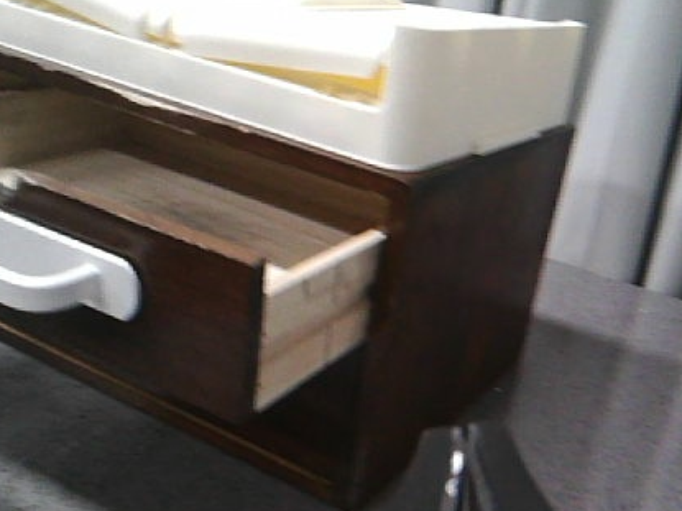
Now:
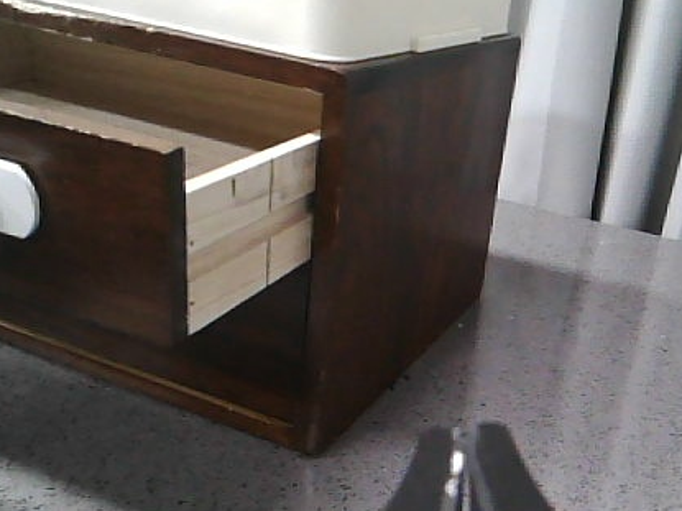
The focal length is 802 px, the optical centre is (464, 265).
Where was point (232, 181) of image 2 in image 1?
[305, 282]
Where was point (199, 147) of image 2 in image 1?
[270, 218]
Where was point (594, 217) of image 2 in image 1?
[639, 283]
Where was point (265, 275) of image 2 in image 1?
[325, 356]
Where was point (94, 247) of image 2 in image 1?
[183, 333]
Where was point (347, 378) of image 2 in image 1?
[390, 443]
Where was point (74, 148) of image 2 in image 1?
[176, 253]
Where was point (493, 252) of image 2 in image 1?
[535, 315]
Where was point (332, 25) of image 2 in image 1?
[404, 141]
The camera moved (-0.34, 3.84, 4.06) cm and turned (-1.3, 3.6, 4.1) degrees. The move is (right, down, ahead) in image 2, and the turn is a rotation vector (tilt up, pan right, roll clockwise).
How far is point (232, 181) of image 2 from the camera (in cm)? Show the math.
Same point in image 1: (305, 282)
Lens distortion: small
Without the rotation = (305, 282) rotated by (1.3, -3.6, -4.1) degrees = (253, 277)
Shift in y = 277 − 181 = 96 px
Pixels from centre = 277 − 265 = 12 px
Depth = (focal length × move down − pixels from centre × move ahead) / shift = (802 × 3.84 − 12 × 4.06) / 96 = (3079.68 − 48.72) / 96 = 3030.96 / 96 = 31.6 cm
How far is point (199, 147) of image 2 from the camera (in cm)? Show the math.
Same point in image 1: (270, 218)
Lens distortion: small
Without the rotation = (270, 218) rotated by (1.3, -3.6, -4.1) degrees = (212, 215)
Shift in y = 215 − 147 = 68 px
Pixels from centre = 215 − 265 = -50 px
Depth = (focal length × move down − pixels from centre × move ahead) / shift = (802 × 3.84 − (-50) × 4.06) / 68 = (3079.68 − (-203)) / 68 = 3282.68 / 68 = 48.3 cm
